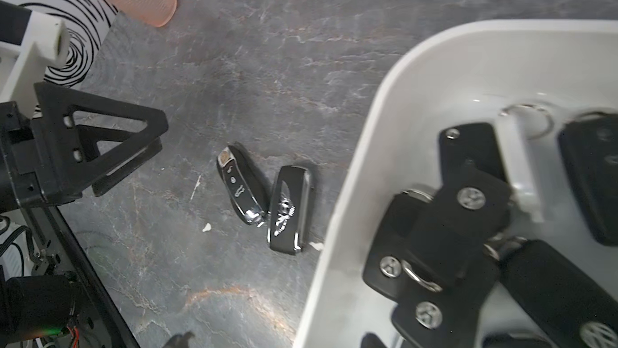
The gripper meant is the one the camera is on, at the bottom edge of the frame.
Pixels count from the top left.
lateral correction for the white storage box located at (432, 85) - Right by 100 mm
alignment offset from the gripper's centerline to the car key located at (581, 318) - Right by 152 mm, down by 40 mm
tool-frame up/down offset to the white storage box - Up by 47 mm
